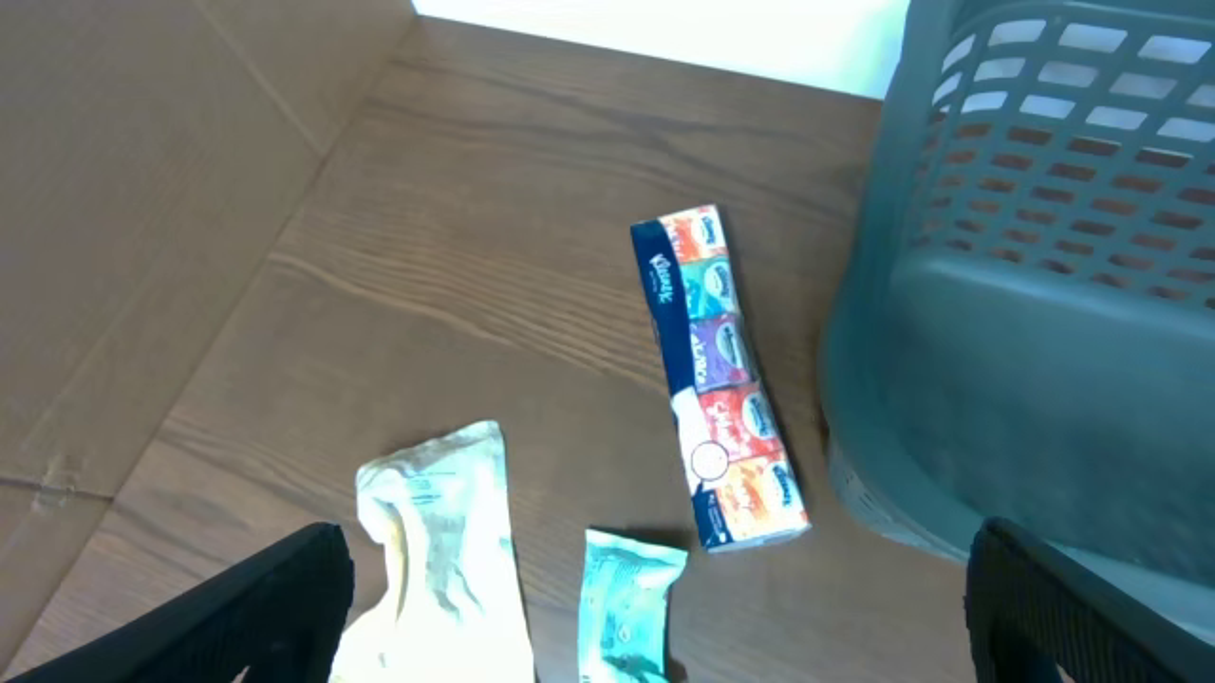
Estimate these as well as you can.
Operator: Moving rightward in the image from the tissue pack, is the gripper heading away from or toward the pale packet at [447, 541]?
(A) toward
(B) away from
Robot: (B) away from
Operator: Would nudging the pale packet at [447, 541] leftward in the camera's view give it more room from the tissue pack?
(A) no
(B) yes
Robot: (B) yes
